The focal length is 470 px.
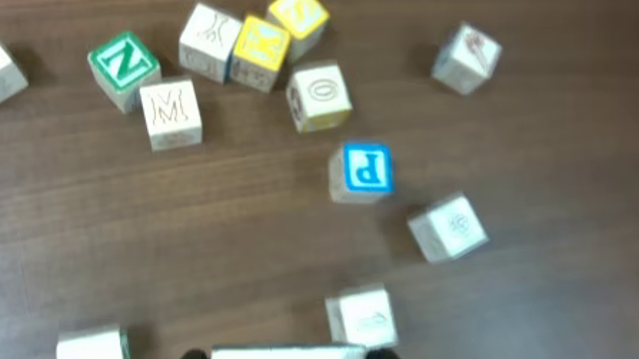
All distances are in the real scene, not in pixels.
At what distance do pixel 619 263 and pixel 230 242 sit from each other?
28.3 centimetres

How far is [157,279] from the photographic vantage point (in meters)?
0.26

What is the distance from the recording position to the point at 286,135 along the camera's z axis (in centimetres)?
31.0

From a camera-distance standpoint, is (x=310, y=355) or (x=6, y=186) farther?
(x=6, y=186)

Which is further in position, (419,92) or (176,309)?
(419,92)

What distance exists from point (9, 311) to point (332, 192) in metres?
0.20

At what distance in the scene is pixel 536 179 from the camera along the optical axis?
0.35 metres

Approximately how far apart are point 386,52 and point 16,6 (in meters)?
0.25

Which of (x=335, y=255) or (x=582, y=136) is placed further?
(x=582, y=136)

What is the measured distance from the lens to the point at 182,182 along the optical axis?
283mm

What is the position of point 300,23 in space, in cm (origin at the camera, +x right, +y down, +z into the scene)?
(-1.2, -9.8, 30.0)

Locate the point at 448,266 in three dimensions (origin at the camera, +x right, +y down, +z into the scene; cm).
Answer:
(8.5, 5.9, 31.2)

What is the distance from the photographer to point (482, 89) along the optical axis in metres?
0.36

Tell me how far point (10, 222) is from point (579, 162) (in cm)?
39.2

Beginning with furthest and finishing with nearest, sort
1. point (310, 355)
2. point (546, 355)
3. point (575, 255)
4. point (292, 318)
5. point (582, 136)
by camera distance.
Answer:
point (582, 136) → point (575, 255) → point (546, 355) → point (292, 318) → point (310, 355)

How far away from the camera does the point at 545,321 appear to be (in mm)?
319

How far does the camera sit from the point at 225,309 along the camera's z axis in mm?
268

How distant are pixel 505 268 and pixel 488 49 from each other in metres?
0.15

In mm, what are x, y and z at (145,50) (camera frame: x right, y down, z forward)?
(-102, -75, 270)

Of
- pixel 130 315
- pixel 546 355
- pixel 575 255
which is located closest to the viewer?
pixel 130 315

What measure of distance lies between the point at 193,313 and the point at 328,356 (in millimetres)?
199

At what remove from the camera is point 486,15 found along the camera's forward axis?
1.252 feet

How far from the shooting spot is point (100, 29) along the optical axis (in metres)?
0.30
